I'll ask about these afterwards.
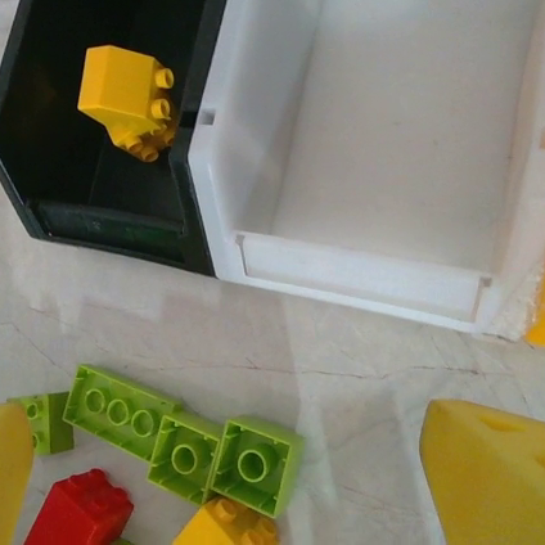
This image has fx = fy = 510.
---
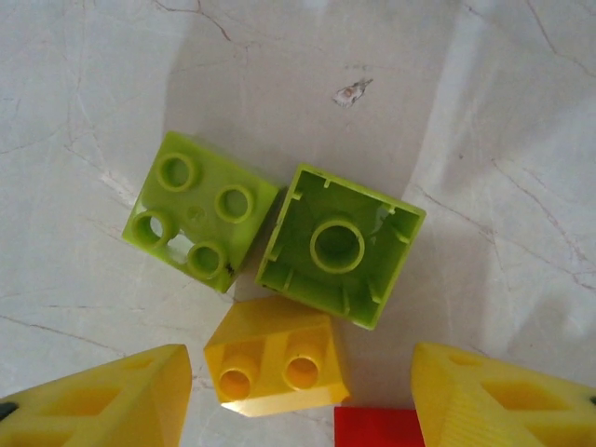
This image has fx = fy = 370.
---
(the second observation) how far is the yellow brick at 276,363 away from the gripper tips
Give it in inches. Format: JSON {"result_in": 0.3}
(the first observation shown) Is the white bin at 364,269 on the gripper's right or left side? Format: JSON {"result": "right"}
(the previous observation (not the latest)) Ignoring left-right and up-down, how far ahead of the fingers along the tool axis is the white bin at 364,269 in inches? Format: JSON {"result_in": 3.9}
